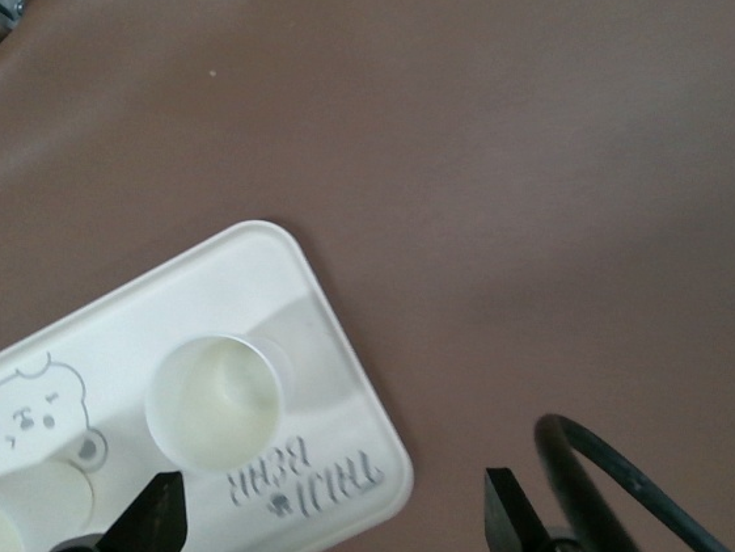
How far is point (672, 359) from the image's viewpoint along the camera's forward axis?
1.102ft

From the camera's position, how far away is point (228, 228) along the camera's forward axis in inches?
13.50

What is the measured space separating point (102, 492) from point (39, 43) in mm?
326

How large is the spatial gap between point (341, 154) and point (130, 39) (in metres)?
0.173

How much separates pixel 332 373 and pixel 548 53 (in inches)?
10.32

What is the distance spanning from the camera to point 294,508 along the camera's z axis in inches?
13.71

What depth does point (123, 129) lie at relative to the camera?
14.25 inches

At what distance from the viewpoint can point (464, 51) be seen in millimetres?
348

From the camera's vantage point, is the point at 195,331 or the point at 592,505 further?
the point at 195,331

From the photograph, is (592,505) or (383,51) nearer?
(592,505)

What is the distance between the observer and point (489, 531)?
0.462 ft

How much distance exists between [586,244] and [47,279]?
38.0cm

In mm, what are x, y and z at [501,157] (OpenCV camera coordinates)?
(91, -80, 346)

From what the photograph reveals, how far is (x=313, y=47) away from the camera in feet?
1.165

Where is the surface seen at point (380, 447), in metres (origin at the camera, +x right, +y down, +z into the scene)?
(0.009, 0.119, 0.346)

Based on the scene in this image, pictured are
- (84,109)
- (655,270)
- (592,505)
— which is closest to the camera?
(592,505)

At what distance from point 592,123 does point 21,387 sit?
0.444m

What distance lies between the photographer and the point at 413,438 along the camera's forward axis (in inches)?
13.66

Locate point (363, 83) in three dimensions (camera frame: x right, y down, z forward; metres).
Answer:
(-0.003, -0.132, 0.353)

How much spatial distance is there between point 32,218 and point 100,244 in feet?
0.180

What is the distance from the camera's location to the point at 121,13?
364 millimetres

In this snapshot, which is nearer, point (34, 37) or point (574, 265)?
point (574, 265)

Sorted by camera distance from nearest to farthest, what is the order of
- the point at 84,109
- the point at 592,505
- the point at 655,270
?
the point at 592,505 < the point at 655,270 < the point at 84,109
